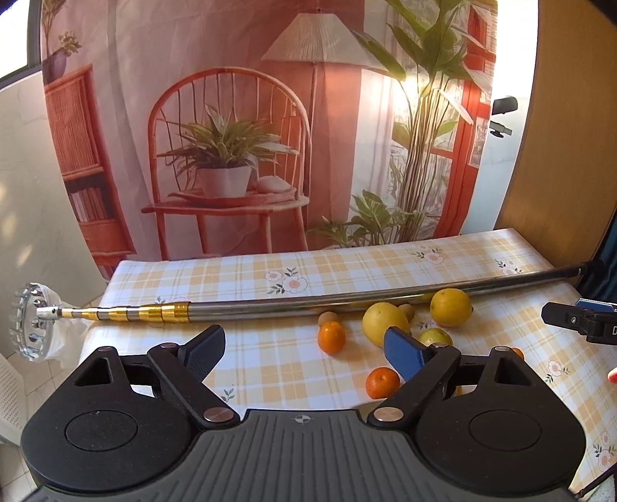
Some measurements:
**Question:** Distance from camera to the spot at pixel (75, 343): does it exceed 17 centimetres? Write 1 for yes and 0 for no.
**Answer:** 1

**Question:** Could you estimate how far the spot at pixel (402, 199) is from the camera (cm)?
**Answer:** 76.7 centimetres

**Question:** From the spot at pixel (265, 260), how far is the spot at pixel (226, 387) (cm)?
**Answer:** 24.6 centimetres

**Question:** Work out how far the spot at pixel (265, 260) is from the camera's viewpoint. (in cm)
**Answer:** 50.3 centimetres

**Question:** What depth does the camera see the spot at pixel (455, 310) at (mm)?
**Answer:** 351 millimetres

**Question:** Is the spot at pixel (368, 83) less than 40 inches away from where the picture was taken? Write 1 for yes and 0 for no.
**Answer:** 1

